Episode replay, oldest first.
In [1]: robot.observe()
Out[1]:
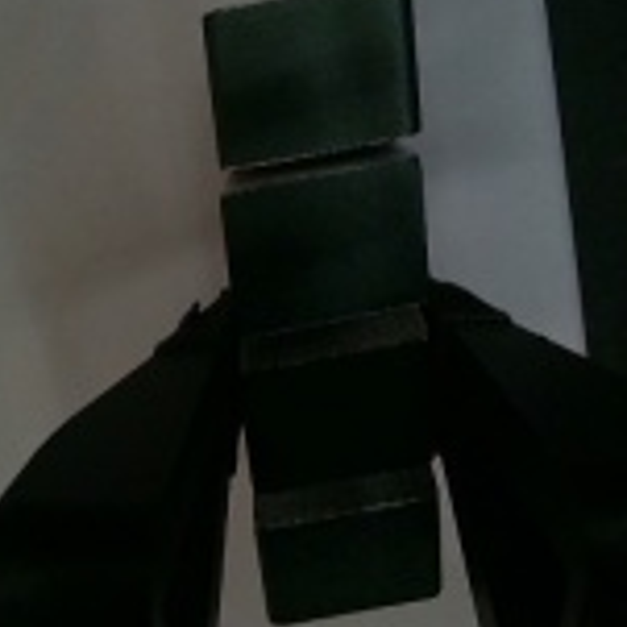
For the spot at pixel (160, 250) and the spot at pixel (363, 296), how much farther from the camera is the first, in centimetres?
5.8 centimetres
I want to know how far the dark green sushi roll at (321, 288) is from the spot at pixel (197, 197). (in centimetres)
6.6 centimetres
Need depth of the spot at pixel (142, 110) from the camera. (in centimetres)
15.5 centimetres
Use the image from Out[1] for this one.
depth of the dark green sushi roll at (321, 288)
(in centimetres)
10.6 centimetres
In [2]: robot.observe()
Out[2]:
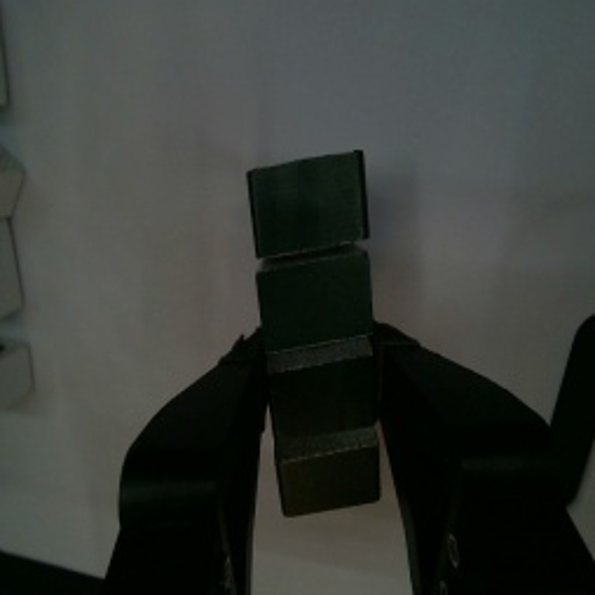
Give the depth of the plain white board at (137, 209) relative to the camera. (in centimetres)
17.4 centimetres
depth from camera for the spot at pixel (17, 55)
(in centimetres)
16.8 centimetres
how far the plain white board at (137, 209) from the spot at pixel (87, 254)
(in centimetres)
3.4 centimetres
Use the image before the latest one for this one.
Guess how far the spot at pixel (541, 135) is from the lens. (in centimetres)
15.8 centimetres
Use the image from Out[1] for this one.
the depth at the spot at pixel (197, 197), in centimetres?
16.1 centimetres
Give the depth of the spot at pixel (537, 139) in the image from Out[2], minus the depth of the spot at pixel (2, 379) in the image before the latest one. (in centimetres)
-2.7 centimetres
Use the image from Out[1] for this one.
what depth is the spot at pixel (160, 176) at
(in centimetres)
16.0 centimetres
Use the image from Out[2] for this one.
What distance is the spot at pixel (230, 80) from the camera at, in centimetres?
15.6 centimetres
